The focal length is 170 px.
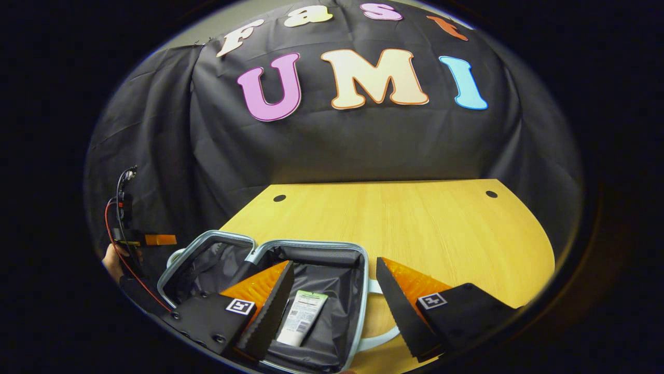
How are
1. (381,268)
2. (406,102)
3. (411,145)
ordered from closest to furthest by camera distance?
1. (381,268)
2. (406,102)
3. (411,145)

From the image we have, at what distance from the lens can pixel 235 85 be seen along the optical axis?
1.654 feet

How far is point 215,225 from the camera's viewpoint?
76.7cm

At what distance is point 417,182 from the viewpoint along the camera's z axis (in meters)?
0.63

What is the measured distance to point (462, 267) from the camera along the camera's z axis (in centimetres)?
24.7

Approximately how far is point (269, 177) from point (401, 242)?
63.3 cm

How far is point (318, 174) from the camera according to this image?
2.280 ft

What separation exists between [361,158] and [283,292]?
595 mm

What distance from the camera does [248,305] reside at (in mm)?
64

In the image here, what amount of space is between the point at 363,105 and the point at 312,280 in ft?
2.04

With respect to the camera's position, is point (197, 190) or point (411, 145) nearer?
point (411, 145)

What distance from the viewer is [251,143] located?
2.123ft

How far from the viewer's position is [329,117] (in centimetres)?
55.7

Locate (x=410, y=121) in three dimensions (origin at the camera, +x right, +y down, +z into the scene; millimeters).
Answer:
(286, -295, 515)

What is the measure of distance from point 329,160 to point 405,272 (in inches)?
23.14

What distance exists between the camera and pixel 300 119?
1.877ft

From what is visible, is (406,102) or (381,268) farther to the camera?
(406,102)

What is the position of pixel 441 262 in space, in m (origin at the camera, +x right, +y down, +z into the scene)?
(0.242, 0.179, 0.282)

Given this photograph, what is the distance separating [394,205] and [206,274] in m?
0.60

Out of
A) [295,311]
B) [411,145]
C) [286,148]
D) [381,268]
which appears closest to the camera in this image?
[381,268]

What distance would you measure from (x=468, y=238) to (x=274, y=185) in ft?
2.67

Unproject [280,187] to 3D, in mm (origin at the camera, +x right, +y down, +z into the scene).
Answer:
(-255, -24, 771)

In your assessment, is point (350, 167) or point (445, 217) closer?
point (445, 217)
